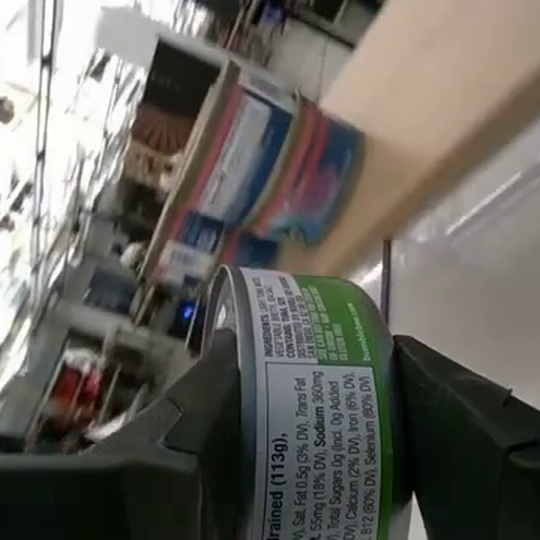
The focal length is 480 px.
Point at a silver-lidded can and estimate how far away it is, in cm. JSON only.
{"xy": [323, 479], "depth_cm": 8.1}
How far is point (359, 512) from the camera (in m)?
0.08
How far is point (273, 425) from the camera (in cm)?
8.0
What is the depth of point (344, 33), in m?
3.37
